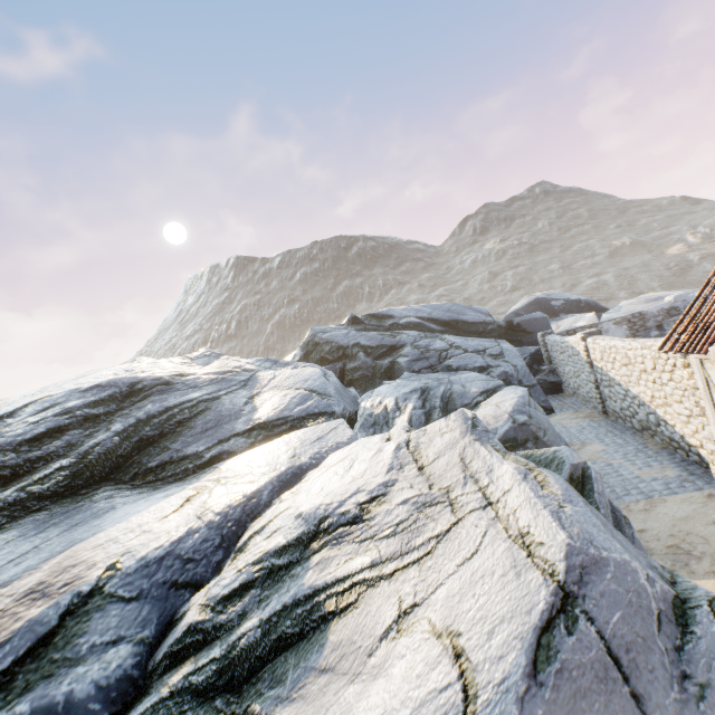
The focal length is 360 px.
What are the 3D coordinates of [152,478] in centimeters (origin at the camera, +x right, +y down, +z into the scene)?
(-487, 288, 850)

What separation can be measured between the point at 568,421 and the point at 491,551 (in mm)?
13239

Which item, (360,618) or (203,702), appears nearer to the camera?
(360,618)

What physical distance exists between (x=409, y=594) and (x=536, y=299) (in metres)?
29.5

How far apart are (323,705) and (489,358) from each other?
16276 mm

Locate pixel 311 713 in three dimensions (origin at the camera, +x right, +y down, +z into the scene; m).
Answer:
(-0.33, 2.52, 2.53)

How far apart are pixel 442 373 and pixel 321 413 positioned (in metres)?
6.38

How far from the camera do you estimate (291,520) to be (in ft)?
14.8

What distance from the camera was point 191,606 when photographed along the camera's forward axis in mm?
4148

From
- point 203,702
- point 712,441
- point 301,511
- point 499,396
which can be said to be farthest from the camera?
point 499,396

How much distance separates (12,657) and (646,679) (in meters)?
5.38

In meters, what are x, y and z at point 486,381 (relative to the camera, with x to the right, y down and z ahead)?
(4.61, 0.86, 12.77)

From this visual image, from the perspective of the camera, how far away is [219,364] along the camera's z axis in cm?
1495

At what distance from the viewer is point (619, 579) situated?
239 centimetres

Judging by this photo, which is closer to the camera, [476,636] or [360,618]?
[476,636]

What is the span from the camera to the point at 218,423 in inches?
408

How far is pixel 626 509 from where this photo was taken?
7582 millimetres

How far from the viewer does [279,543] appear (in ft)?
13.5

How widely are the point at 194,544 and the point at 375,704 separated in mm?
3684

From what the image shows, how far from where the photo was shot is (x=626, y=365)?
10734 millimetres

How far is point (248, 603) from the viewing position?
3.75 m

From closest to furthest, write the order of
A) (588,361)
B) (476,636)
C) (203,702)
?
(476,636)
(203,702)
(588,361)
